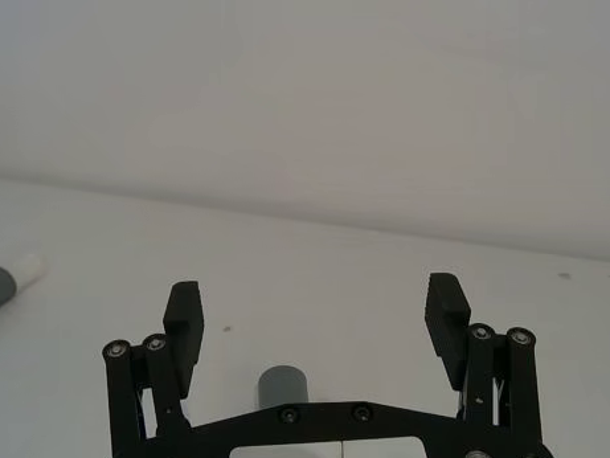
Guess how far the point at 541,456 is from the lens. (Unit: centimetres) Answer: 10.9 cm
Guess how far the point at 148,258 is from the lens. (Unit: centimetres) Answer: 44.2 cm
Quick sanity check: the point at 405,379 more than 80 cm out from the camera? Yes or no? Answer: No
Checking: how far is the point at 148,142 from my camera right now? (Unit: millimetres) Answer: 502 mm
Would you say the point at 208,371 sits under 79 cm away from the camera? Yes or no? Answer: Yes
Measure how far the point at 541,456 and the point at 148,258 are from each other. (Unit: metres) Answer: 0.380 m
